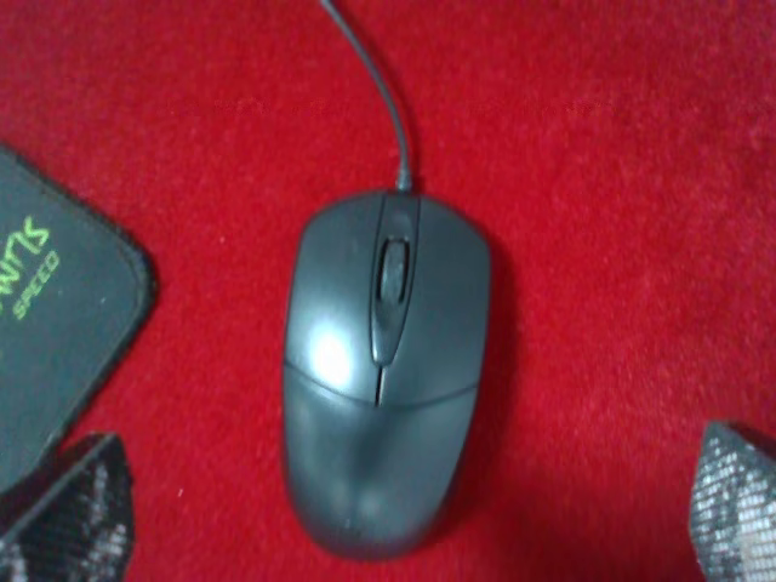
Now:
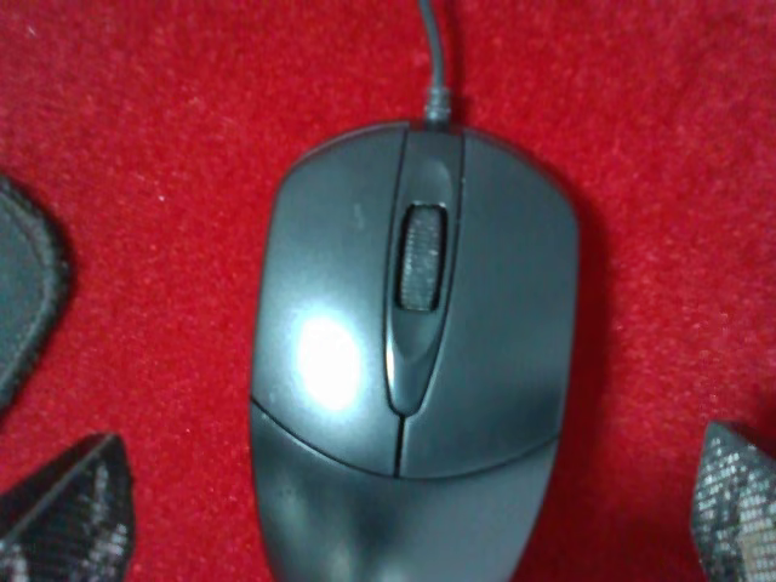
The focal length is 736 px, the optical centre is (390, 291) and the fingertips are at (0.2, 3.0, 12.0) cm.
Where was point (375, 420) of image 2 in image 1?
[363, 369]
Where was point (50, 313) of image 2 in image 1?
[140, 317]
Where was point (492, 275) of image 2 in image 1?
[437, 282]
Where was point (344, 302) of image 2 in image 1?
[345, 297]
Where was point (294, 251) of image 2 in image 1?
[313, 268]
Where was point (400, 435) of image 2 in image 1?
[379, 379]
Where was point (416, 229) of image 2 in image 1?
[390, 253]
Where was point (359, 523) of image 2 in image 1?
[351, 440]
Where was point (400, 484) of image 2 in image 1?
[379, 411]
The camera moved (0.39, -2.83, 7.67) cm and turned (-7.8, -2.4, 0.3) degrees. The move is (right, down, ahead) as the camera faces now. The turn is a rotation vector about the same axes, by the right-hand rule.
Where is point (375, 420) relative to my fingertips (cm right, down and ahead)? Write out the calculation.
In image 1: (363, 369)
Lens distortion: small
Without the rotation = (363, 369) rotated by (7.8, 2.4, -0.3) degrees = (394, 269)
Disparity in y = 269 - 420 = -151 px
Pixels from centre = 269 - 291 = -22 px
Depth = (focal length × move down - pixels from centre × move ahead) / disparity = (736 × (-2.83) - (-22) × 7.67) / (-151) = (-2082.88 - (-168.74)) / (-151) = -1914.14 / (-151) = 12.7 cm
Right of the camera = (x - centre x) × depth / focal length = (375 - 390) × 12.7 / 736 = -0.3 cm
Down from the camera = (y - centre y) × depth / focal length = (420 - 291) × 12.7 / 736 = 2.2 cm
Offset = (right, down, depth) - fingertips = (-0.3, 2.2, 12.7) - (0.2, 3.0, 12.0) = (-0.5, -0.8, 0.7) cm
Between the fingers? maybe
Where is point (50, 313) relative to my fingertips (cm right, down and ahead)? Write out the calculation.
In image 1: (140, 317)
Lens distortion: small
Without the rotation = (140, 317) rotated by (7.8, 2.4, -0.3) degrees = (173, 218)
Disparity in x = 173 - 50 = 123 px
Pixels from centre = 173 - 390 = -217 px
Depth = (focal length × move right - pixels from centre × move ahead) / disparity = (736 × 0.39 - (-217) × 7.67) / 123 = (287.04 - (-1664.39)) / 123 = 1951.43 / 123 = 15.9 cm
Right of the camera = (x - centre x) × depth / focal length = (50 - 390) × 15.9 / 736 = -7.3 cm
Down from the camera = (y - centre y) × depth / focal length = (313 - 291) × 15.9 / 736 = 0.5 cm
Offset = (right, down, depth) - fingertips = (-7.3, 0.5, 15.9) - (0.2, 3.0, 12.0) = (-7.5, -2.5, 3.9) cm
Between the fingers? no
